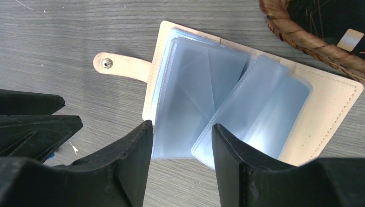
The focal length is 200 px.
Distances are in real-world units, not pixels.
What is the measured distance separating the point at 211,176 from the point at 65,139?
143 millimetres

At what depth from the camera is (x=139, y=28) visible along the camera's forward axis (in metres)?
0.198

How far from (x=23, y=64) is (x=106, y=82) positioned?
169 millimetres

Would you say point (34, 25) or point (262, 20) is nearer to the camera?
point (262, 20)

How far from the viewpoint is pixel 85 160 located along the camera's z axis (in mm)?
79

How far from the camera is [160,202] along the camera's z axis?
247mm

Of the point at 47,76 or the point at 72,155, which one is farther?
the point at 72,155

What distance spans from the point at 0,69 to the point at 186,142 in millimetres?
364

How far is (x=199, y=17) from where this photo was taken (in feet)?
0.556

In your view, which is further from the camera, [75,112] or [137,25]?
[75,112]

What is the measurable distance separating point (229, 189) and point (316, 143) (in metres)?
0.102

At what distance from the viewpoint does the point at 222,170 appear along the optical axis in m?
0.107

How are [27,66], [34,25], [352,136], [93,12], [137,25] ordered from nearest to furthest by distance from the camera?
[352,136], [137,25], [93,12], [34,25], [27,66]

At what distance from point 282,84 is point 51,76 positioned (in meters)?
0.291

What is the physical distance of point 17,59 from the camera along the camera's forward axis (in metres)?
0.308

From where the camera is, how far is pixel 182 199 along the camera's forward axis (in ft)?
0.752

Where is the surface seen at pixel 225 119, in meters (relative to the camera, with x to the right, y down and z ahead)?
(0.032, 0.012, 0.149)

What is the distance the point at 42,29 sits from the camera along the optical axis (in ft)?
0.865

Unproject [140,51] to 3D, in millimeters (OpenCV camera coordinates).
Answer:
(-42, -52, 204)

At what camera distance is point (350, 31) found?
11.5cm

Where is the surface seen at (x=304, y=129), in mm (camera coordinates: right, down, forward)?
(95, 20, 154)

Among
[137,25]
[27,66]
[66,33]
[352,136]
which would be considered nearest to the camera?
[352,136]
